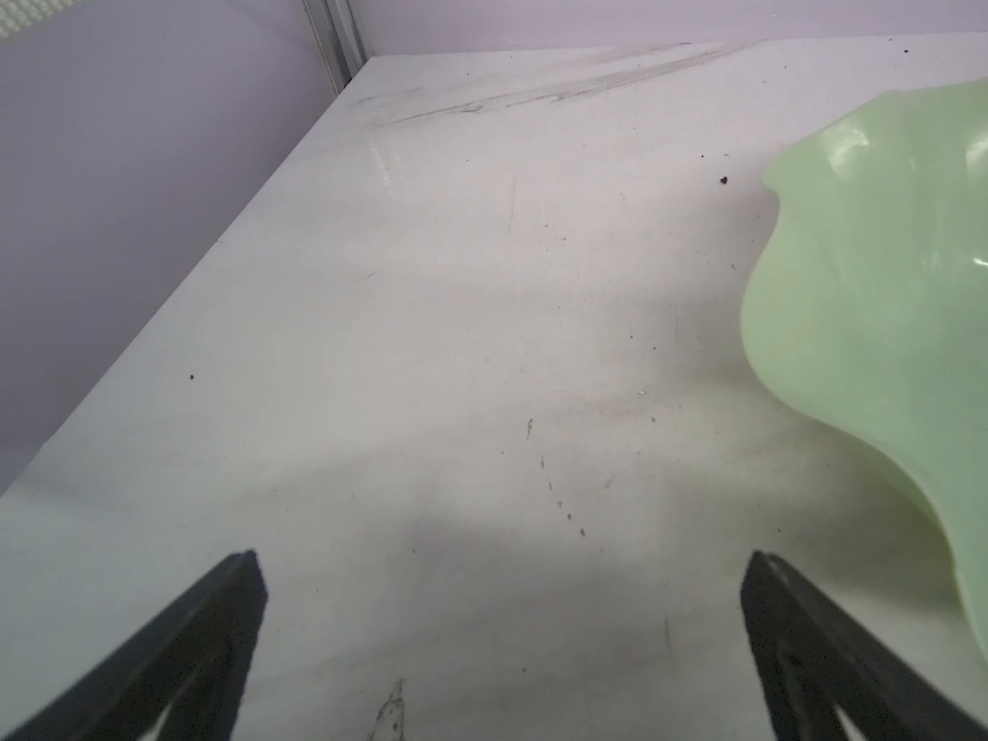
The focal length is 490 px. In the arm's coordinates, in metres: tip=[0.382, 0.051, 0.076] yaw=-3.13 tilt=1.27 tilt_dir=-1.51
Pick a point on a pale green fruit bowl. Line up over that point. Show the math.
Pale green fruit bowl: pixel (978, 312)
Going straight down, the gripper lands at: (533, 664)
Error right in the picture ≈ 0.167 m
Error up in the picture ≈ 0.091 m
Picture right, in the arm's axes = (cos(yaw), sin(yaw)) = (cos(-3.13), sin(-3.13)) = (-1.000, -0.012)
Picture up, in the arm's axes = (-sin(yaw), cos(yaw)) = (0.012, -1.000)
Move = error right × picture right + error up × picture up = 0.167 × (-1.000, -0.012) + 0.091 × (0.012, -1.000) = (-0.166, -0.093) m
Target = tip + move = (0.382, 0.051) + (-0.166, -0.093) = (0.216, -0.042) m
Distance to move = √((-0.166)² + (-0.093)²) = 0.190 m
Already lined up (within 0.02 m)? 0.190 ≥ 0.02, so no
